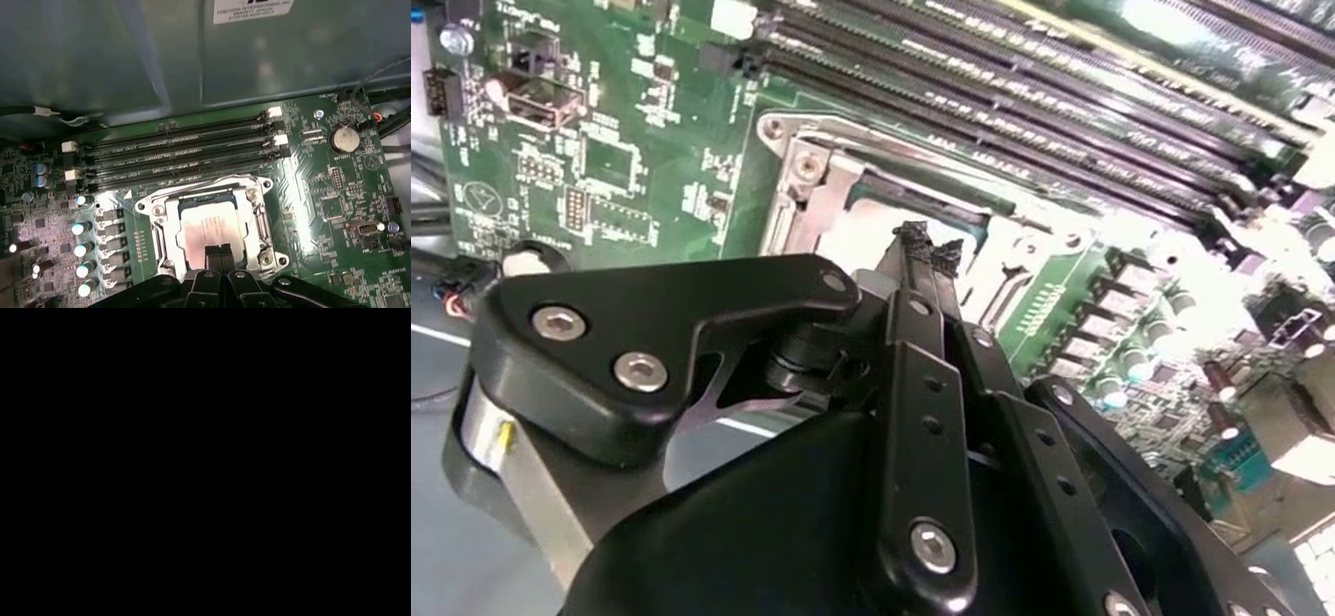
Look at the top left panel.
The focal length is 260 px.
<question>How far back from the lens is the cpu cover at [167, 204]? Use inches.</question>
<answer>Approx. 7.2 in.</answer>
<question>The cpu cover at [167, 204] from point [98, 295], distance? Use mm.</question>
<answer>Approx. 80 mm.</answer>
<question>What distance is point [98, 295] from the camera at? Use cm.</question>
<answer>Approx. 17.8 cm.</answer>
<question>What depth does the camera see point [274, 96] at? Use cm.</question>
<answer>Approx. 19.4 cm.</answer>
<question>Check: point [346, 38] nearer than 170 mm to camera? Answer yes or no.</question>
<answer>Yes.</answer>
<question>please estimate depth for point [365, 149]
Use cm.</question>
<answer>Approx. 19.7 cm.</answer>
